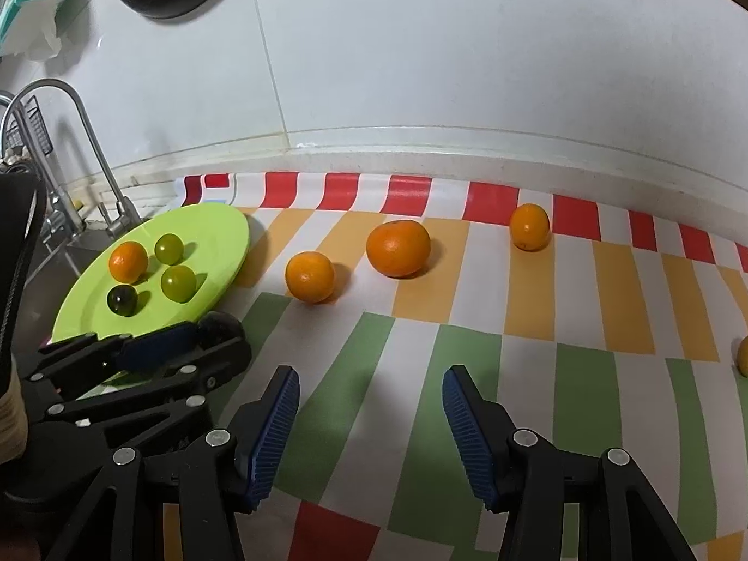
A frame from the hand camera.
the yellow-brown round fruit at [309, 273] width - 3 cm
the green plate at [212, 231] distance from the yellow-brown round fruit at [309, 273] - 14 cm
the striped cloth distance to camera - 16 cm
